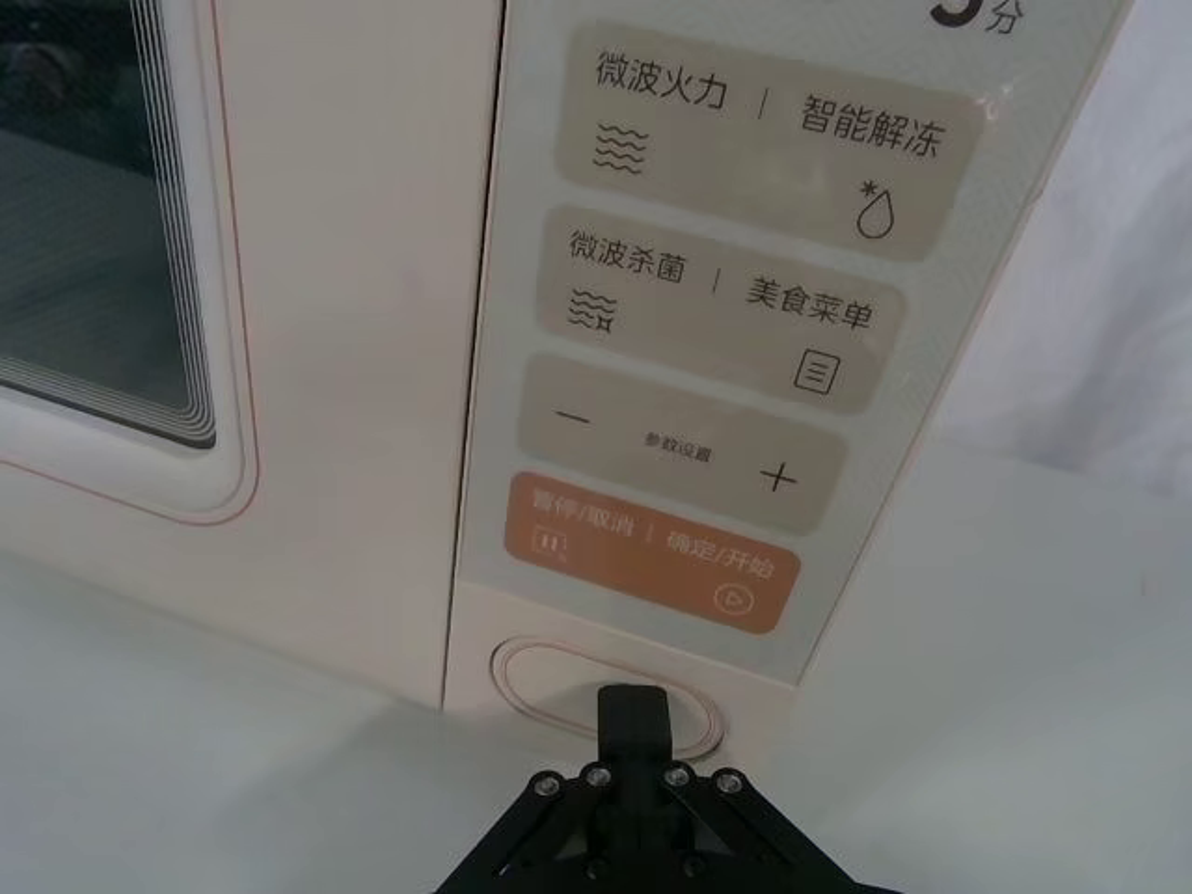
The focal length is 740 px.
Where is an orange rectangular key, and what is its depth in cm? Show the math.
Pixel: (647, 576)
Edges: (507, 511), (788, 597)
Size in pixels = √((788 - 507)² + (597 - 511)²) = 294 px
True size ≈ 5.9 cm
Depth = focal length · true size / size in pixels = 740 · 5.9 / 294 = 14.9 cm
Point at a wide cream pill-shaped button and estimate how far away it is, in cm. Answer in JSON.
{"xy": [559, 678], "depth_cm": 17.2}
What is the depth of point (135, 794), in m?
0.17
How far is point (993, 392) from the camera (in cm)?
46.2
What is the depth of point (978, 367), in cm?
45.7
